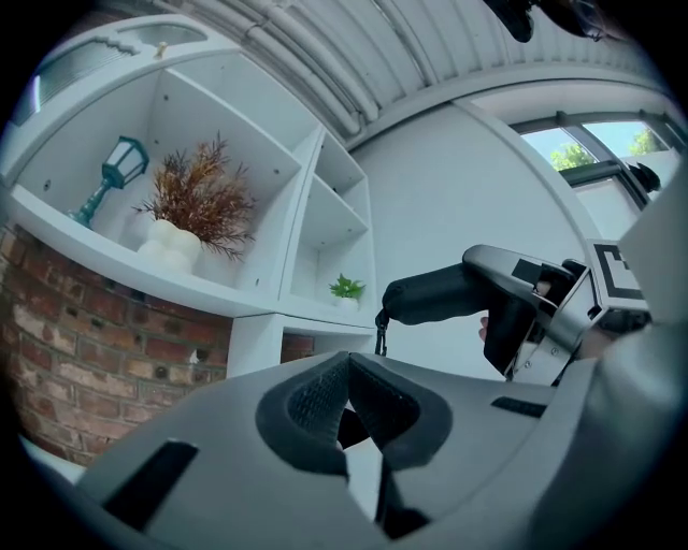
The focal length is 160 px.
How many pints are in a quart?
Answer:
Two pints
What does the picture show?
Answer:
A fisheye view past a gripper shows white shelves with a teal lamp-post ornament and plants, a brick wall, and another gripper device by a window.
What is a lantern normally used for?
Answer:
A lantern is normally used to give light.
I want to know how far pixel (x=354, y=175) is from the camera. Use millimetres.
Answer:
652
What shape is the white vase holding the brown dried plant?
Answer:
It is bulbous, like several rounded balls joined together.
